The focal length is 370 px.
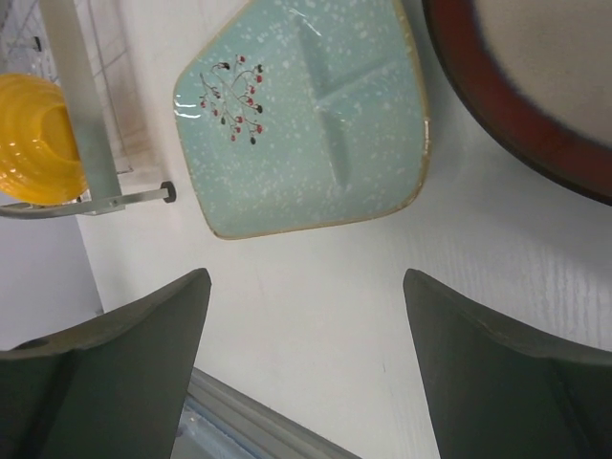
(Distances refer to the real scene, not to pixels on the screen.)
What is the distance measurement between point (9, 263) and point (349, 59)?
810 mm

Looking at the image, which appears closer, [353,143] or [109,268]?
[353,143]

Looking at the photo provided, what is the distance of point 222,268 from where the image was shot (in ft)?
1.204

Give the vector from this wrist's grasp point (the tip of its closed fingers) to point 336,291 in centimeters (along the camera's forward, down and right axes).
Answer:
(11.0, 2.2, 2.1)

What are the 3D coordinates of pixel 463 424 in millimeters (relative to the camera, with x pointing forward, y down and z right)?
(92, 47, 39)

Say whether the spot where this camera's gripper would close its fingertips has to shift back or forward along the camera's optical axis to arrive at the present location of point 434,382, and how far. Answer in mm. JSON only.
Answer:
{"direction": "back", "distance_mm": 36}

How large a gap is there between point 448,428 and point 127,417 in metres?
0.083

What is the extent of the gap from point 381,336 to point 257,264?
0.127 meters

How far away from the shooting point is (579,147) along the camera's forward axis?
0.433ft

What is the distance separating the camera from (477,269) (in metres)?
0.184

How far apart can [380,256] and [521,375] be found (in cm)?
15.8

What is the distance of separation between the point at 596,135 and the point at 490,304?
89mm

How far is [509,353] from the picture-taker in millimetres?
71

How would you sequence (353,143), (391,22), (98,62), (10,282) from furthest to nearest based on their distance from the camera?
(10,282), (98,62), (353,143), (391,22)

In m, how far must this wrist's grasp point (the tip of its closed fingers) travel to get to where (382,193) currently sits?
0.070

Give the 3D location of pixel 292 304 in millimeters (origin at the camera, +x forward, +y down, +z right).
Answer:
(300, 56, -12)

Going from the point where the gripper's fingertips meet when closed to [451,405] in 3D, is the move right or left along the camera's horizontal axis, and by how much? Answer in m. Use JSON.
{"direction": "right", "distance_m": 0.040}

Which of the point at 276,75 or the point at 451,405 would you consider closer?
the point at 451,405

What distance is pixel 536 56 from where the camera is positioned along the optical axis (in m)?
0.137

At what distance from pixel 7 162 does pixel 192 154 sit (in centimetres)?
16.9

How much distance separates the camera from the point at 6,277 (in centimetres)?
71.5

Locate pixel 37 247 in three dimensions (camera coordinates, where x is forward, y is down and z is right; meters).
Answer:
(0.746, 0.026, -0.545)

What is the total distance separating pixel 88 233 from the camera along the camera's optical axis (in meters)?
0.720

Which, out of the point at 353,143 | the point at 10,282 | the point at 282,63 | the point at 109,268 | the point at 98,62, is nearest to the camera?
the point at 353,143

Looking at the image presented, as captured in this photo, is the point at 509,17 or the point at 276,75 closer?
the point at 509,17

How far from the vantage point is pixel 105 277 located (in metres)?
0.706

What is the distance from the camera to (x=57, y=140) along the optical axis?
1.106 feet
